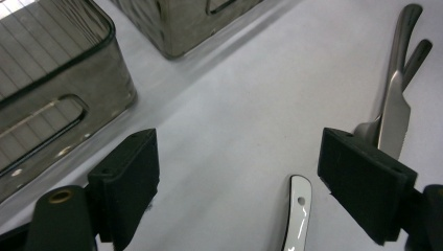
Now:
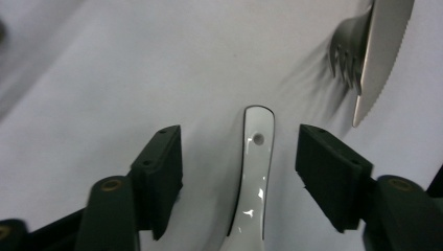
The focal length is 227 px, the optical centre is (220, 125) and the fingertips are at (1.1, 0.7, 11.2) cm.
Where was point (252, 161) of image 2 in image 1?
[295, 217]
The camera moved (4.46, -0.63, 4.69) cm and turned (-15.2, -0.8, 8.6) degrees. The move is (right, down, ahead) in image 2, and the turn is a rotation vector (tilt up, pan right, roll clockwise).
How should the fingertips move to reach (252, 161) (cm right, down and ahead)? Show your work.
In image 1: (295, 217)
Lens distortion: small
Corrected for the turn = (295, 217) rotated by (15.2, 0.8, -8.6) degrees = (302, 141)
Disparity in x = 302 - 252 = 50 px
Pixels from centre = 302 - 220 = 82 px
Depth = (focal length * move right - pixels from centre * move ahead) / disparity = (227 * 4.46 - 82 * 4.69) / 50 = (1012.42 - 384.58) / 50 = 627.84 / 50 = 12.6 cm
Right of the camera = (x - centre x) * depth / focal length = (252 - 220) * 12.6 / 227 = 1.8 cm
Down from the camera = (y - centre y) * depth / focal length = (161 - 125) * 12.6 / 227 = 2.0 cm
Offset = (right, down, depth) - fingertips = (1.8, 2.0, 12.6) - (1.1, 0.7, 11.2) = (0.7, 1.3, 1.4) cm
Is that point where the fingertips would close? maybe
